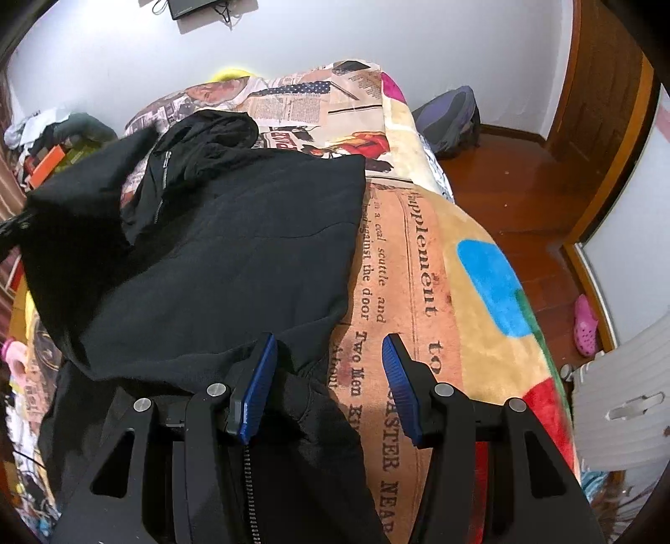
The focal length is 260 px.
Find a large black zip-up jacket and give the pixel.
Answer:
(235, 251)

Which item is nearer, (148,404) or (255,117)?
(148,404)

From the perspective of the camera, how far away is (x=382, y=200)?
0.233 metres

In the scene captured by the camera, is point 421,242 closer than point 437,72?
Yes

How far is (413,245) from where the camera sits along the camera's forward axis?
209 mm

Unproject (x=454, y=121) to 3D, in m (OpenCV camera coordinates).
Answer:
(0.636, -0.779, 0.999)

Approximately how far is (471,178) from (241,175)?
122.0cm

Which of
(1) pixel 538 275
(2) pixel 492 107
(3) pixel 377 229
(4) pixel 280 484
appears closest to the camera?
(4) pixel 280 484

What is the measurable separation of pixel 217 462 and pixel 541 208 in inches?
59.67

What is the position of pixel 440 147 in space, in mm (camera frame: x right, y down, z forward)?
(574, -663, 1097)

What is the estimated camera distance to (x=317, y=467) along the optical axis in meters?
0.097

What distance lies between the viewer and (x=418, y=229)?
219mm

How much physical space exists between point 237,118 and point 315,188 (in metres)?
0.239

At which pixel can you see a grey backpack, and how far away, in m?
(452, 117), 0.991 m

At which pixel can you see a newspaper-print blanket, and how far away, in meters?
(440, 293), 0.186 meters

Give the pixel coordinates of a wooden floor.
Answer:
(524, 188)

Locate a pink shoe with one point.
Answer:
(586,324)

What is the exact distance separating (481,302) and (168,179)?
38.9 cm

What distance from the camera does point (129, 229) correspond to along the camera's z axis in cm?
30.4

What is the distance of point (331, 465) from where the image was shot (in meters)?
0.099

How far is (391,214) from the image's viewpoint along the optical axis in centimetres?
22.2

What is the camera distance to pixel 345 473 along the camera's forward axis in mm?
97
